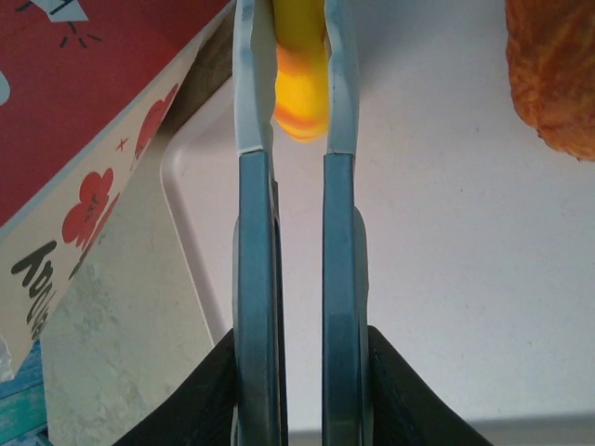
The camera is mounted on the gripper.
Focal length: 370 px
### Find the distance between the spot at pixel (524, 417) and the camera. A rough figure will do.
180mm.

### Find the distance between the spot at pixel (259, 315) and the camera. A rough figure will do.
77mm.

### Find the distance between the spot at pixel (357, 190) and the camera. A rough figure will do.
226mm.

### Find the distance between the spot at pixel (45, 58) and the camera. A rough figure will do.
157mm.

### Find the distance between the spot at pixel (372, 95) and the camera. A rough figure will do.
215mm.

